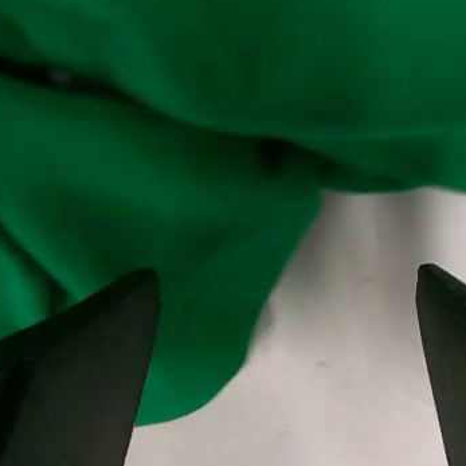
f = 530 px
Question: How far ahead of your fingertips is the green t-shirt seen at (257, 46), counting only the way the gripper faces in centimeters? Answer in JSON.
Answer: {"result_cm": 4.7}

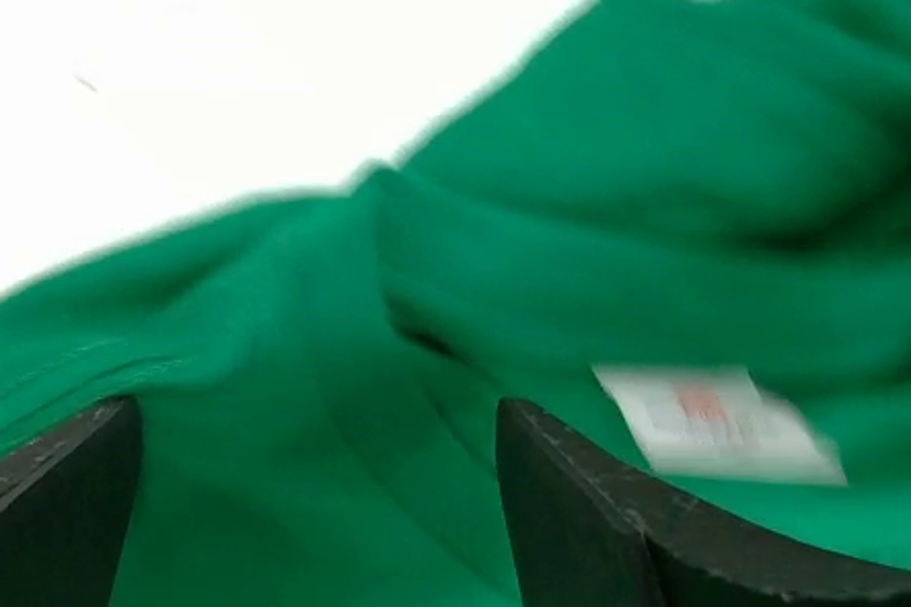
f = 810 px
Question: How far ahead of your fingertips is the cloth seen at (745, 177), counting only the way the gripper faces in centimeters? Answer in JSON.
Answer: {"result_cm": 3.2}

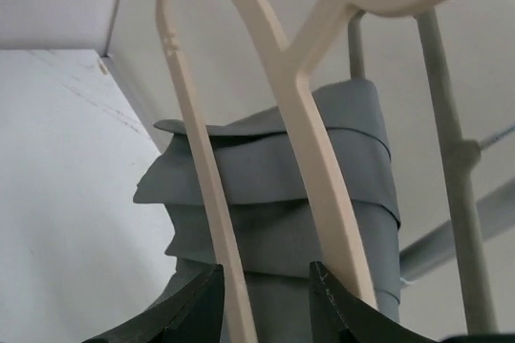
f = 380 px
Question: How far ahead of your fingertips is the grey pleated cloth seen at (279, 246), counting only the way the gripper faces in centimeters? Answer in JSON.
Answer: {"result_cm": 5.4}

